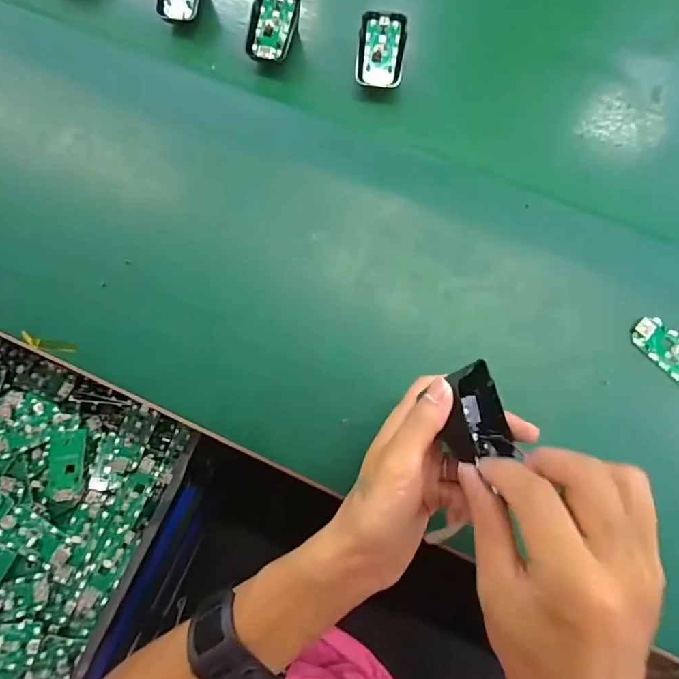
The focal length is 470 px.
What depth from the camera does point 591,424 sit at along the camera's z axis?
38.6 centimetres

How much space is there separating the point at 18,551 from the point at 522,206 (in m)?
0.53

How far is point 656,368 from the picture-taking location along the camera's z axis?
0.37 m

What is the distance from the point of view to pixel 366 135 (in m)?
0.47

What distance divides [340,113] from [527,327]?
0.28 meters

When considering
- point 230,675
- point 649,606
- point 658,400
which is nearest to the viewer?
point 649,606

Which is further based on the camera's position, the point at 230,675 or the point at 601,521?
the point at 230,675

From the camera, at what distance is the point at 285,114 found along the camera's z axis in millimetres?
457

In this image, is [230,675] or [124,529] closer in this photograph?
[230,675]

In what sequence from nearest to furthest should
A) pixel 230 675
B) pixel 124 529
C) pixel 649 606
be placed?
pixel 649 606 < pixel 230 675 < pixel 124 529

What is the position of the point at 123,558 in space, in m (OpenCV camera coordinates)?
(-0.192, 0.193, 0.435)

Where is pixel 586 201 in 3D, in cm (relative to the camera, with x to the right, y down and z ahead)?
(44.3, -24.9, 81.6)

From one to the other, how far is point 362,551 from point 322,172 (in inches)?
14.06

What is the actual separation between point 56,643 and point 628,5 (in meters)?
0.97

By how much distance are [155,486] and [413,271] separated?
12.49 inches

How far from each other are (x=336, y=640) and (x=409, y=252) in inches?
14.71

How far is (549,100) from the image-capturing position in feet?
2.40

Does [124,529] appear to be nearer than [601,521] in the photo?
No

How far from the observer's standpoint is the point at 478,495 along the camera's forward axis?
250 mm

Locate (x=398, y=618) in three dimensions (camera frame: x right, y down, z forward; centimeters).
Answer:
(6.3, 28.9, 51.2)

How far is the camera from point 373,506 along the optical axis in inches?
10.36

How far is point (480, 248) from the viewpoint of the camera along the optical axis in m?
0.39

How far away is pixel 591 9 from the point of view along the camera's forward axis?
0.61 m
